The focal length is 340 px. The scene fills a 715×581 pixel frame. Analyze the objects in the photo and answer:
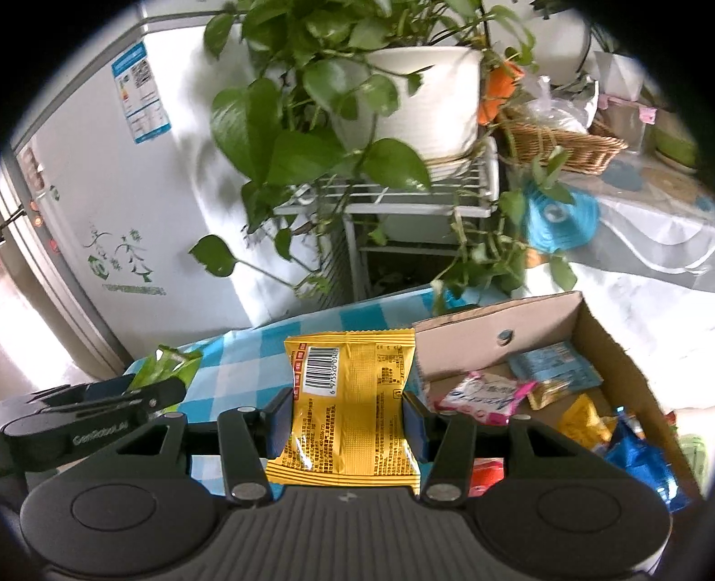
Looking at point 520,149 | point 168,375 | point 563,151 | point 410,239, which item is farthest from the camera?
point 410,239

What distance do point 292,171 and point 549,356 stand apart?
0.956ft

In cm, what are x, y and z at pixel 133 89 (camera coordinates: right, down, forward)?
(-22.9, -21.4, 24.6)

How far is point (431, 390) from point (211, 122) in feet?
0.984

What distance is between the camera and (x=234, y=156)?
0.780ft

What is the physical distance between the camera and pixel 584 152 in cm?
34.2

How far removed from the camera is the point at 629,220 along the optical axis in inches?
12.08

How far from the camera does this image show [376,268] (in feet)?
2.665

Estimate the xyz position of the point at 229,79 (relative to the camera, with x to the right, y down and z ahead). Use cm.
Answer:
(-15.2, -25.8, 32.9)

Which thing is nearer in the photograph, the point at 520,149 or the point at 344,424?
the point at 344,424

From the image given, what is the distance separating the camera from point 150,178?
0.320m

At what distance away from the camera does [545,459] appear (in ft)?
0.195

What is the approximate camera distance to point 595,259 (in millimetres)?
359

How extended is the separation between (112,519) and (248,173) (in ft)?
0.825

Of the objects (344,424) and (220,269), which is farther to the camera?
(220,269)

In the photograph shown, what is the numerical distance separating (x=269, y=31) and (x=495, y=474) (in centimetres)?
34.5

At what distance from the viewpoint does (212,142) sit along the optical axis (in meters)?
0.330
